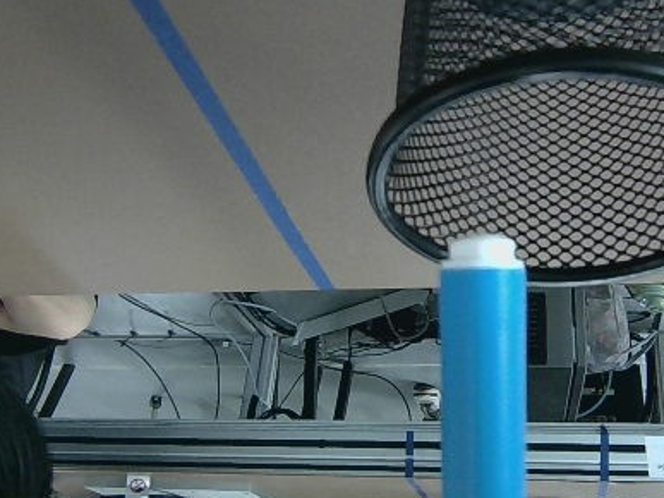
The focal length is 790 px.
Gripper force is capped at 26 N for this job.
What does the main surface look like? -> Plain, brownish-grey tabletop
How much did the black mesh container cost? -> Can't tell from the photo
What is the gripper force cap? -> 26 N
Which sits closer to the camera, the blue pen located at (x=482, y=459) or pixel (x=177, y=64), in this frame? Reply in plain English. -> The blue pen located at (x=482, y=459) sits closer.
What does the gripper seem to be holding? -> Apparently a blue cylinder with a white tip
